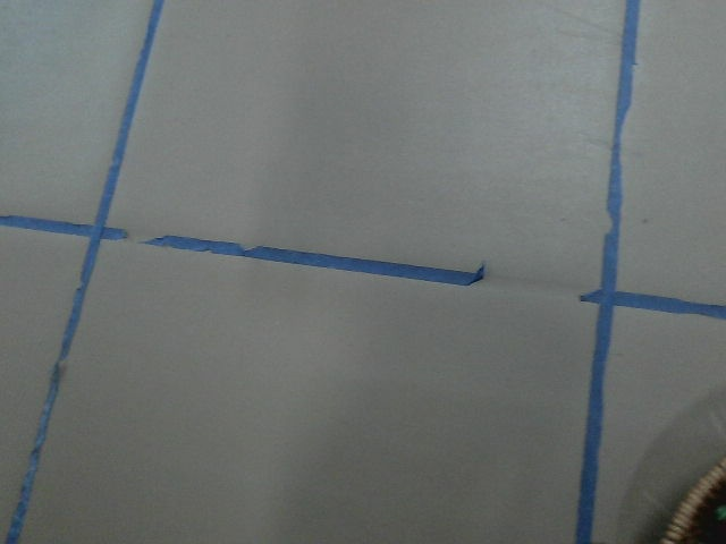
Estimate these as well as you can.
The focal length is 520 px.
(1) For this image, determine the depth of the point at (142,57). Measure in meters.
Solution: 0.462 meters.
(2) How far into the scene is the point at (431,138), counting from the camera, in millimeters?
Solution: 404 millimeters.
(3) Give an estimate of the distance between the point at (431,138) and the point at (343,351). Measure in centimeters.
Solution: 17.6 centimeters.
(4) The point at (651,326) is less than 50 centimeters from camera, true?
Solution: Yep.
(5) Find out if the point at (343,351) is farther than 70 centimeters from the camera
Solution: Nope.
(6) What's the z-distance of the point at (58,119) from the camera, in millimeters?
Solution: 462 millimeters.
